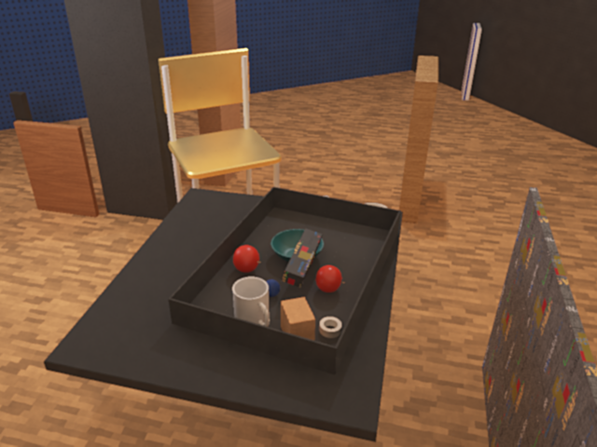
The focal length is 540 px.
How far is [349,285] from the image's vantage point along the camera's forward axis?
4.508 feet

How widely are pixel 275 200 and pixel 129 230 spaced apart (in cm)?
129.7

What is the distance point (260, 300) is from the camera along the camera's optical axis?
1.19 meters

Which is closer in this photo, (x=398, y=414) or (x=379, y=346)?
(x=379, y=346)

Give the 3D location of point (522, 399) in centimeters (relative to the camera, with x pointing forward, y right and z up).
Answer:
(137.1, 55.6, -43.7)

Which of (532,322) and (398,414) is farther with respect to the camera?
(398,414)

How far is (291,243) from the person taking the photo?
4.968 feet

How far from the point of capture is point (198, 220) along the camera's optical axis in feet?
5.40

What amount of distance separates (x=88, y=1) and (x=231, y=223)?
1.36 metres

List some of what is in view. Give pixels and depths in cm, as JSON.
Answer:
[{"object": "mug", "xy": [251, 305], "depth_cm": 118.4}, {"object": "box", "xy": [302, 258], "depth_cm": 133.7}]

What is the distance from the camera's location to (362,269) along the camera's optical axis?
1433 mm

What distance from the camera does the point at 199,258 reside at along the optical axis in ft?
4.82

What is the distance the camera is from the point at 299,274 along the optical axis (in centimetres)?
129.1

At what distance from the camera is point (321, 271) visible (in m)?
1.32

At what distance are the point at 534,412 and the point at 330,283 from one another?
0.54 meters

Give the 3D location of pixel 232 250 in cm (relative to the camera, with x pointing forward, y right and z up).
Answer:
(147.6, -18.2, -7.4)

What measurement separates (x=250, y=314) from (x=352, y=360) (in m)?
0.24
